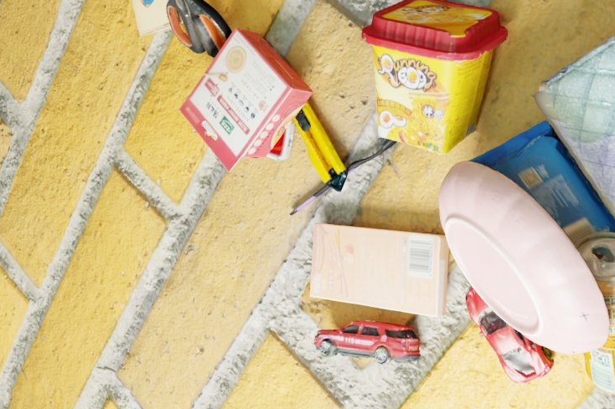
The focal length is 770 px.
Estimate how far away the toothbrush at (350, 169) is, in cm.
86.2
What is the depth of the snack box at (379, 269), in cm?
83.3
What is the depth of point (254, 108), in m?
0.863
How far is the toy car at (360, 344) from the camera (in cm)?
84.9
